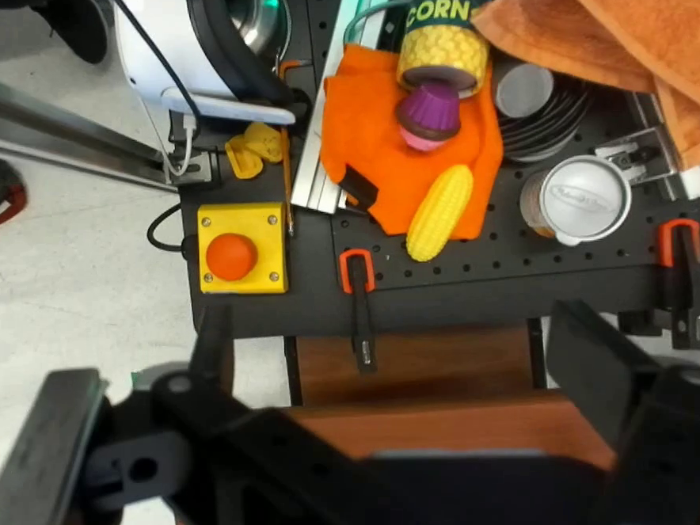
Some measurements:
Distance of the spot at (524,51) from the lens?
0.432 metres
How far from the camera would you say the spot at (204,336) is?
0.134 metres
What is the depth value of the spot at (190,100)?
0.410 metres
The spot at (671,385) and the spot at (289,294): how much farther off is the second one?
0.416 metres
Next: the spot at (107,194) or the spot at (525,280), which is closer to the camera?
the spot at (525,280)
